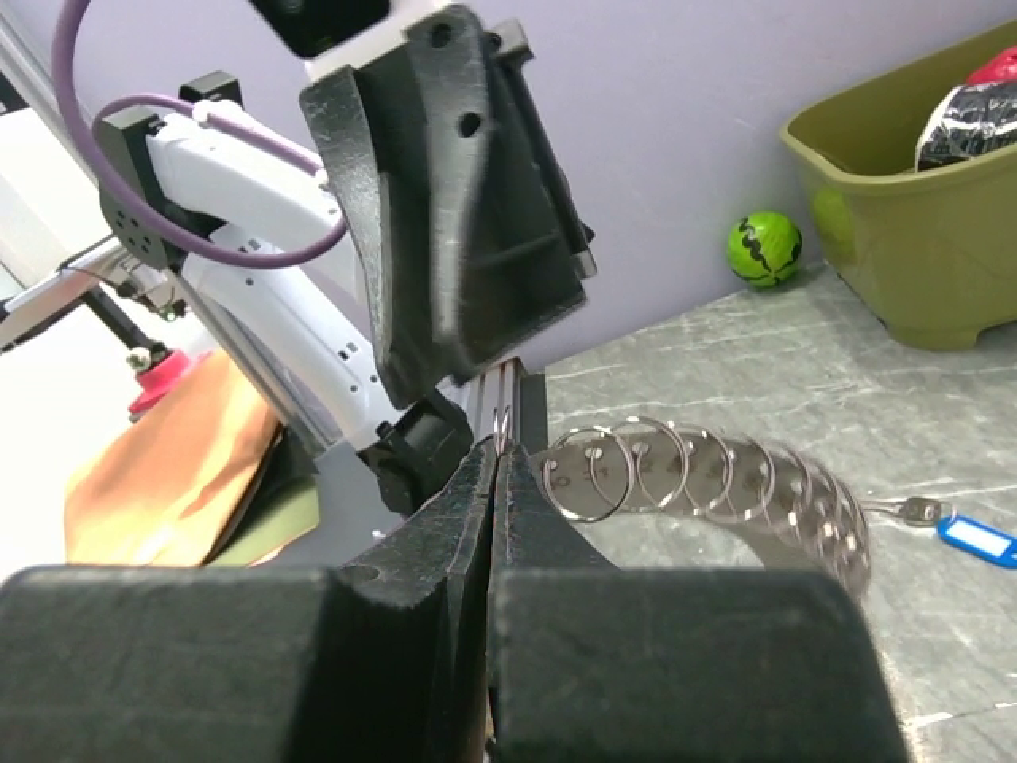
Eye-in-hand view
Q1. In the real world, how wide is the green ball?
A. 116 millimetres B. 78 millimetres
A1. B

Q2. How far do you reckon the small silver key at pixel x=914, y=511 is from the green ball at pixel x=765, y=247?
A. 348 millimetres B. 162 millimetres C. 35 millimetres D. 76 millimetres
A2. A

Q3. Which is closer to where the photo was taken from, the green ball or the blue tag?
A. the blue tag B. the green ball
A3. A

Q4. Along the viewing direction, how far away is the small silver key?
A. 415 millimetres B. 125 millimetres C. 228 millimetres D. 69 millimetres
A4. A

